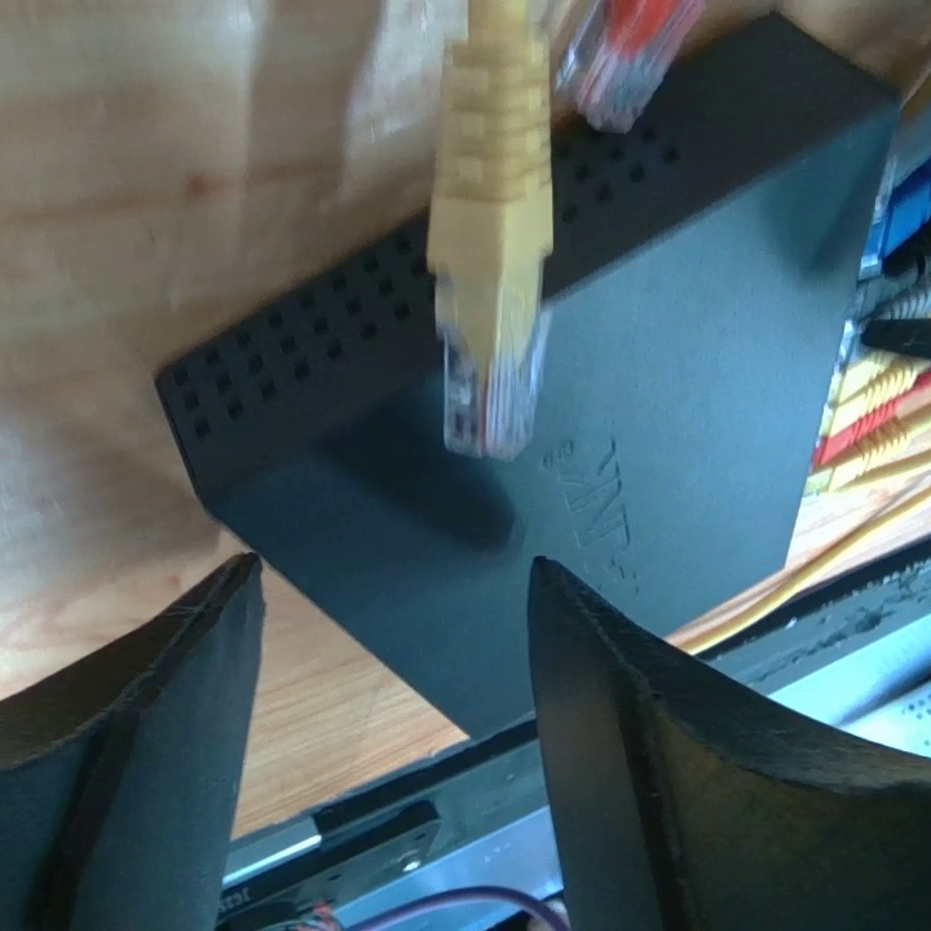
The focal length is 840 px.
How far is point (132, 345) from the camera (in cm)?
11.3
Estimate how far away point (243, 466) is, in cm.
10.8
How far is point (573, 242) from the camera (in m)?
0.106
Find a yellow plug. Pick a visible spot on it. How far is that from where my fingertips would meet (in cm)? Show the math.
Where the fingertips would meet: pixel (394, 581), depth ≈ 14.9 cm
Yellow plug: pixel (493, 185), depth ≈ 8.6 cm
Ahead = object depth - fingertip depth = 8.6 - 14.9 = -6.3 cm
Right of the fingertips ≈ 1.0 cm
Down from the fingertips ≈ -4.9 cm
Total distance = √(ahead² + right² + down²) = √((-6.3)² + 1.0² + (-4.9)²) = 8.0 cm
